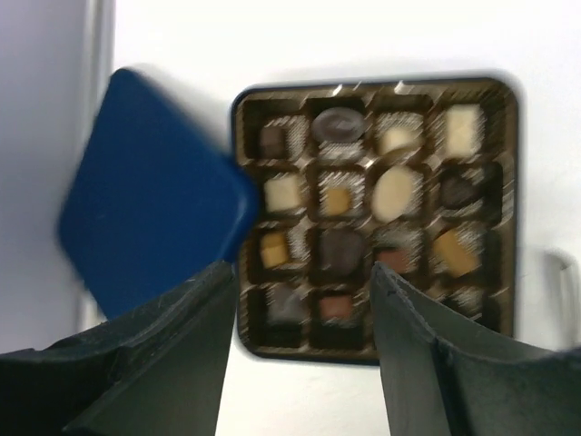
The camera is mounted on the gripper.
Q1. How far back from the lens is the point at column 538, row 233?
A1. The depth is 10.9 in.

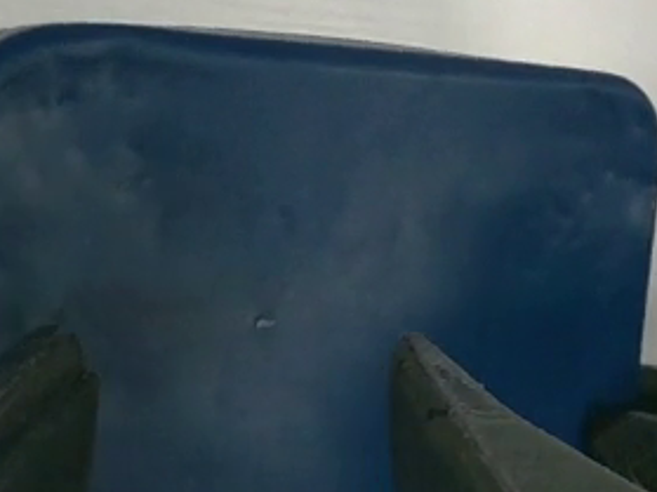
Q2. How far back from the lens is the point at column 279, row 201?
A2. The depth is 7.6 in.

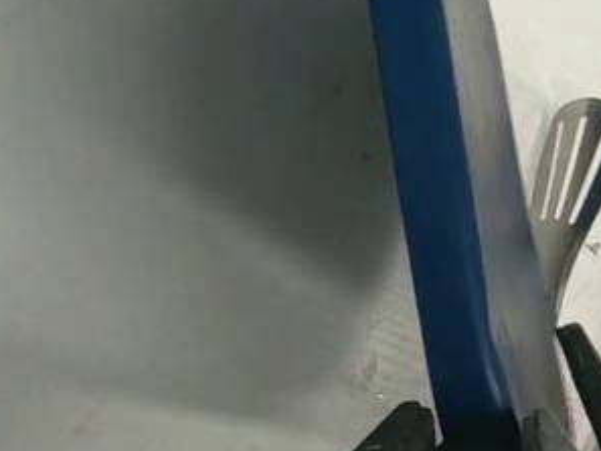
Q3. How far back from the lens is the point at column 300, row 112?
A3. The depth is 12.2 in.

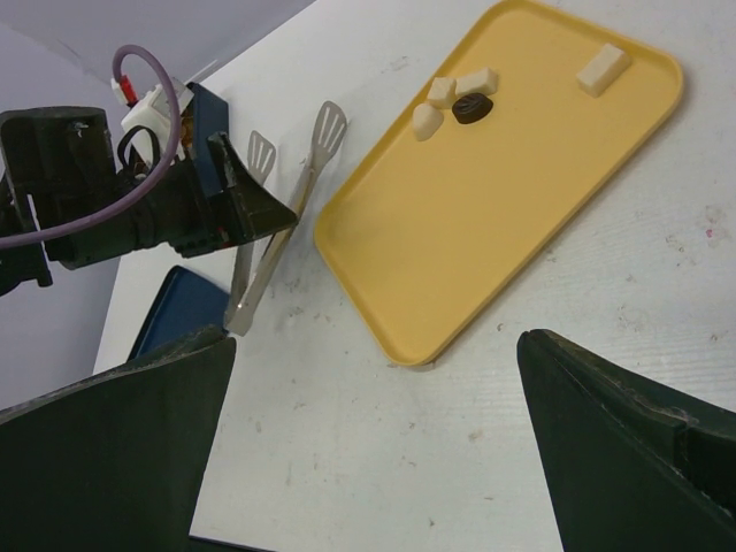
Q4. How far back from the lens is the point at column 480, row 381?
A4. The depth is 14.5 in.

